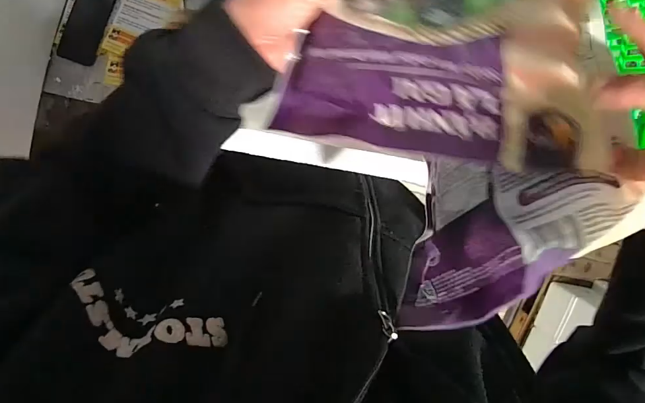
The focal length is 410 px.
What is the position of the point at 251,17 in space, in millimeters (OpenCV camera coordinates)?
(-41, -108, 221)

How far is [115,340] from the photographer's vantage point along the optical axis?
176 millimetres

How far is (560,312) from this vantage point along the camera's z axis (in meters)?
1.351

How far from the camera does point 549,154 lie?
0.606 feet

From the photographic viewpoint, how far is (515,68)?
0.635 ft

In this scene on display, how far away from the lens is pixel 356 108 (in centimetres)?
23.4

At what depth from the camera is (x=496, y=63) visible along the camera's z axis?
19.8 centimetres

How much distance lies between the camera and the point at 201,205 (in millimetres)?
316

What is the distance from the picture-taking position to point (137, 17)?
56.9 cm

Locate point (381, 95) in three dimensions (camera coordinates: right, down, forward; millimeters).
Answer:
(34, -60, 226)

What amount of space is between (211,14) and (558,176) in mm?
220

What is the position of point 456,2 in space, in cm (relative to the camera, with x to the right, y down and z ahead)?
(7.6, -10.8, 19.8)

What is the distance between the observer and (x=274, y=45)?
23.7cm
